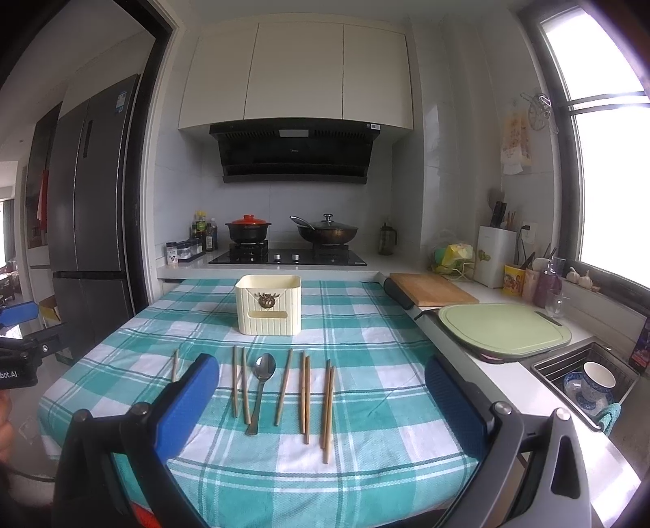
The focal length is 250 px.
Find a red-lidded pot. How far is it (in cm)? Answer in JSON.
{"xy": [249, 230], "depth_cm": 122.5}
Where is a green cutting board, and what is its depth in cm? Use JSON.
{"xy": [511, 332], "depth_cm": 45.3}
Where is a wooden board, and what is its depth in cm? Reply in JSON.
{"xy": [430, 290], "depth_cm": 74.3}
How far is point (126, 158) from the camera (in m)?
0.780
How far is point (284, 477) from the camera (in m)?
0.236
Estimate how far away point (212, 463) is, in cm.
23.8
